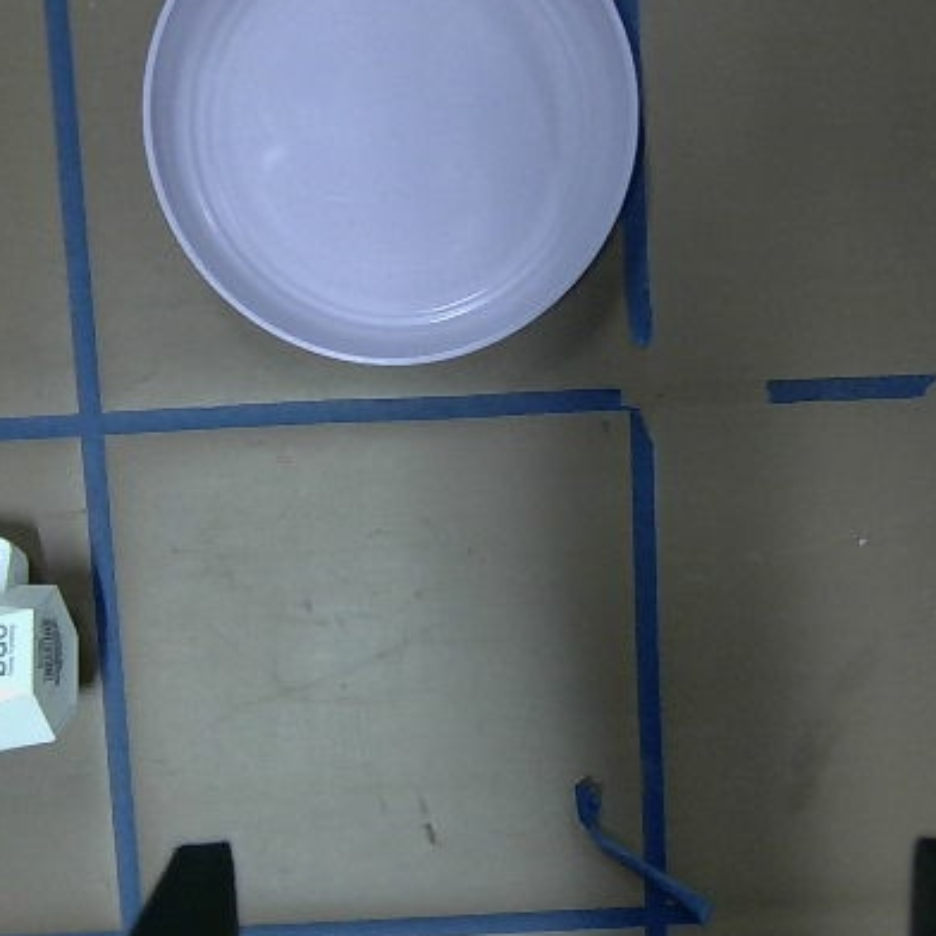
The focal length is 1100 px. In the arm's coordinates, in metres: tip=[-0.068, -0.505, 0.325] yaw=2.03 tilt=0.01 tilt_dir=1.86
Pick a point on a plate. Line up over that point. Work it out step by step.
Plate: at (388, 91)
Spot straight below the gripper: (516, 505)
Error right in the image ≈ -0.053 m
Error up in the image ≈ 0.177 m
Image right, in the arm's axes = (cos(yaw), sin(yaw)) = (cos(2.03), sin(2.03)) = (-0.443, 0.896)
Image up, in the arm's axes = (-sin(yaw), cos(yaw)) = (-0.896, -0.443)
Move = error right × image right + error up × image up = -0.053 × (-0.443, 0.896) + 0.177 × (-0.896, -0.443) = (-0.135, -0.126) m
New position = tip + move = (-0.068, -0.505) + (-0.135, -0.126) = (-0.203, -0.631) m
Distance to move = √((-0.135)² + (-0.126)²) = 0.185 m
Lined up already (within 0.02 m)? 0.185 ≥ 0.02, so no
